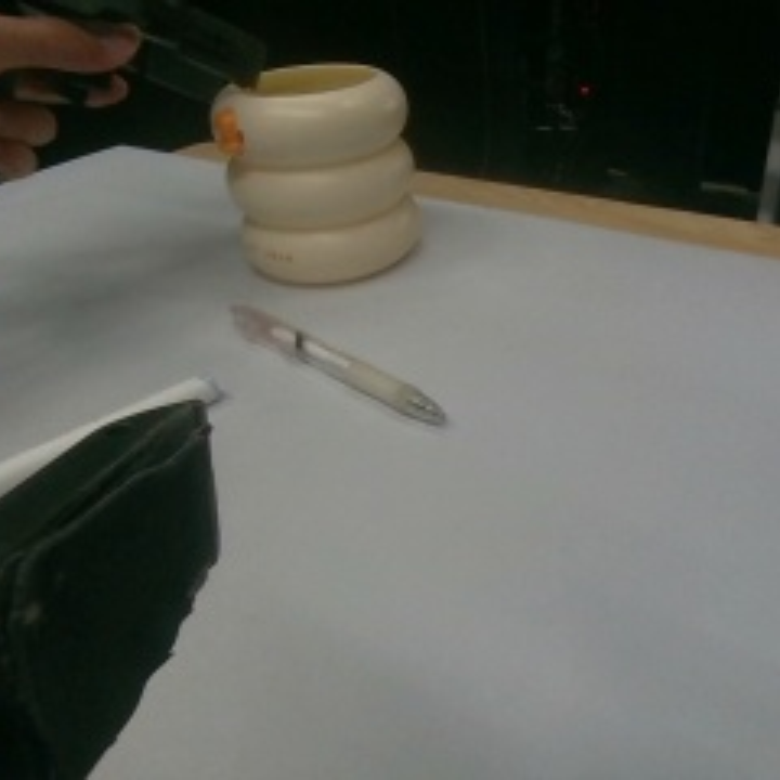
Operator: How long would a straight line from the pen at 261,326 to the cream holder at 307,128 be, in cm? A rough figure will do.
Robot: 10 cm
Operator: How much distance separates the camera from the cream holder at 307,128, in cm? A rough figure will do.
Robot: 34 cm
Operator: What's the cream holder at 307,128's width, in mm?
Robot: 94 mm
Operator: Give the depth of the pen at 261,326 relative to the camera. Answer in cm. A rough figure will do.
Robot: 34 cm
